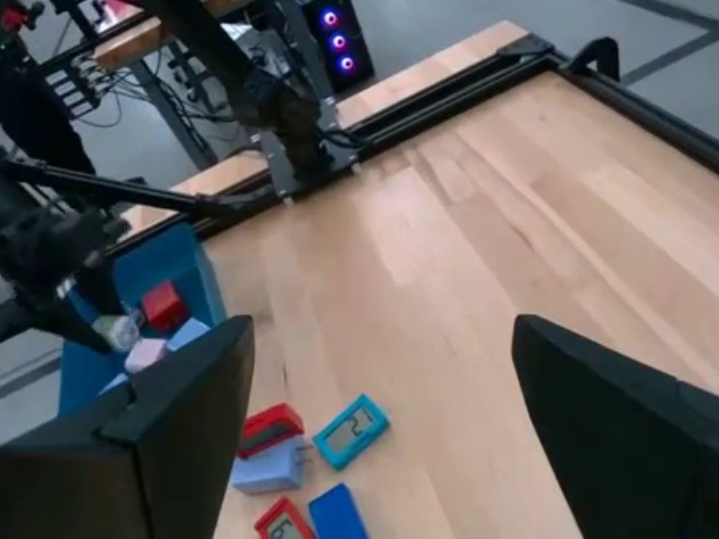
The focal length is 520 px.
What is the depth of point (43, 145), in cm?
203.4
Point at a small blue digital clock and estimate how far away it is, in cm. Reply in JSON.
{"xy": [361, 422], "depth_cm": 46.1}
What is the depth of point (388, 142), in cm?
74.4
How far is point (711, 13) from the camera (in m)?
2.110
